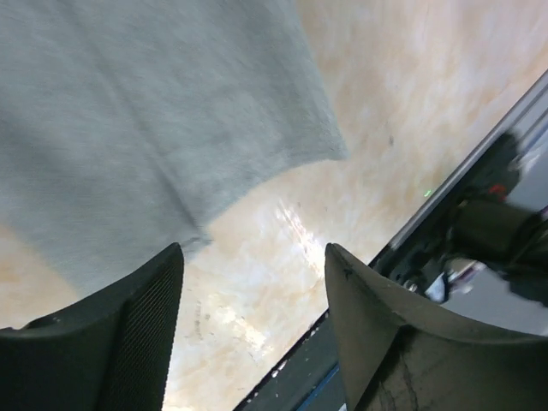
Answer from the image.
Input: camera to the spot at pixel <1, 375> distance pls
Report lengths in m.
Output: 0.044
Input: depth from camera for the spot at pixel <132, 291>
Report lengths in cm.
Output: 9.3
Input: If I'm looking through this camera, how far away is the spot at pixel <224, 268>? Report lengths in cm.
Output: 24.3
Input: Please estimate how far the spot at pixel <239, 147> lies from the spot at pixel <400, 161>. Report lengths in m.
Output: 0.151
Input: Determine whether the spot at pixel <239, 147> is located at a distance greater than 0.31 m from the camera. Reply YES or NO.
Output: NO
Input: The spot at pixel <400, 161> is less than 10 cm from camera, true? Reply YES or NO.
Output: NO
